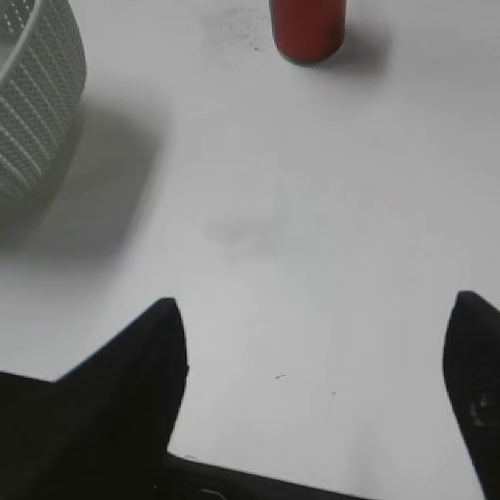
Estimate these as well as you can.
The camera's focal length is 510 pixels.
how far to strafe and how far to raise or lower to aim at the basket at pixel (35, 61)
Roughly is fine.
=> Move 5 inches to the left and 2 inches up.
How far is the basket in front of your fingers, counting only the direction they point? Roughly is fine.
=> About 7 inches, forward only.
